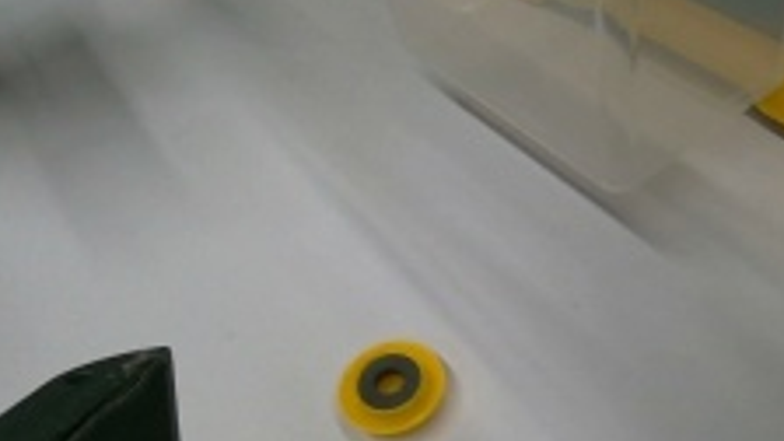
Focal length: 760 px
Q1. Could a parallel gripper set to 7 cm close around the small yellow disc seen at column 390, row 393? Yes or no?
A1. yes

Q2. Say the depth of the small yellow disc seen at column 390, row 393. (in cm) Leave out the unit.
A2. 20.8

